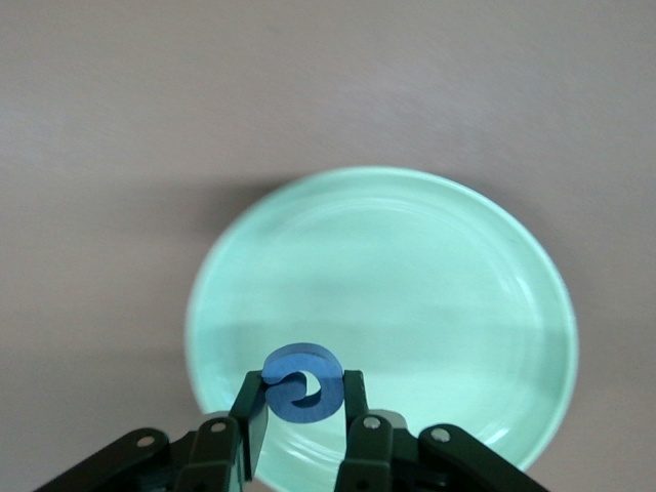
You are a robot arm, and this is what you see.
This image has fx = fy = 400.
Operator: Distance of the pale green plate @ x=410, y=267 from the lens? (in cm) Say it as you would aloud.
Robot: Twenty-one centimetres.
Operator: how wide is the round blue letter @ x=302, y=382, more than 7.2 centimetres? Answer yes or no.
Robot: No.
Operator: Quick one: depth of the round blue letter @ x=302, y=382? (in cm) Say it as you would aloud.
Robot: Fifteen centimetres.
